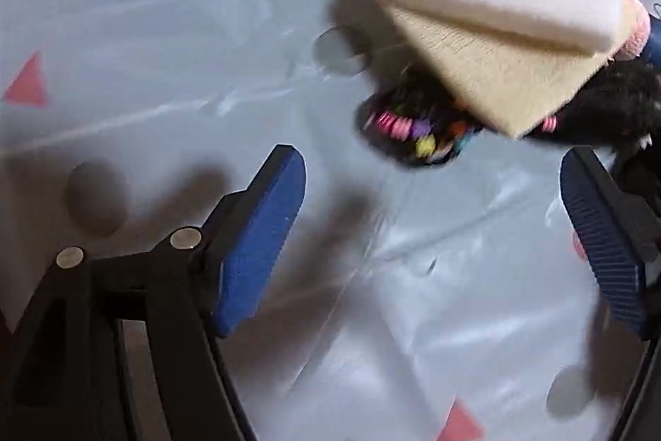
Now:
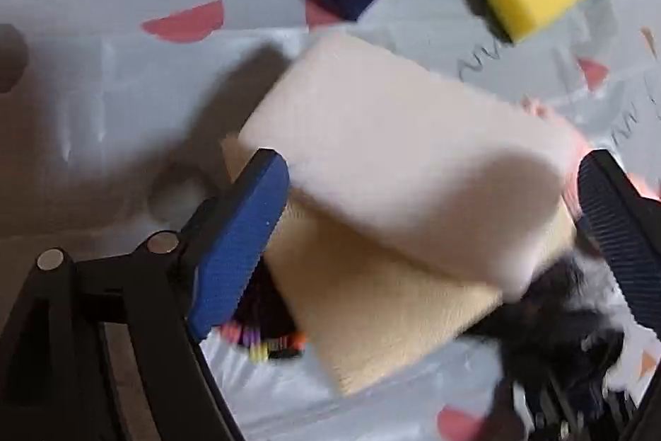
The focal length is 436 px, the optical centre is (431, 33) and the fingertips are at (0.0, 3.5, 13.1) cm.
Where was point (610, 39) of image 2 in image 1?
out of view
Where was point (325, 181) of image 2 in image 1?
out of view
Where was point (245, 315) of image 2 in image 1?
[410, 114]
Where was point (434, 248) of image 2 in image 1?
[548, 23]
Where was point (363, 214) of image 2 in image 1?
[498, 4]
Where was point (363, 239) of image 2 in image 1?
[496, 32]
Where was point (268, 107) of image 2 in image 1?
out of view
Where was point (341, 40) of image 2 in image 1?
out of view
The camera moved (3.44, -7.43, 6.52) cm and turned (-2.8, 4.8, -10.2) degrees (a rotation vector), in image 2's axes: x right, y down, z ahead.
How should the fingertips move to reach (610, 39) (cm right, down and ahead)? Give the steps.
Same point in image 1: out of view, so can't triangulate
Depth by eye: about 30.3 cm
Right of the camera: about 13.2 cm
Down from the camera: about 0.5 cm
Offset = (right, down, depth) - fingertips = (13.2, 0.5, 30.3) - (0.0, 3.5, 13.1) = (13.2, -3.0, 17.2) cm
Would closing now pinch that exact spot? no
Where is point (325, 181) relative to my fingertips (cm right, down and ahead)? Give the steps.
Same point in image 1: out of view, so can't triangulate
Depth by eye: about 11.5 cm
Right of the camera: about -3.0 cm
Down from the camera: about 4.1 cm
Offset = (right, down, depth) - fingertips = (-3.0, 4.1, 11.5) - (0.0, 3.5, 13.1) = (-3.0, 0.6, -1.6) cm
Would closing now pinch that exact spot? maybe
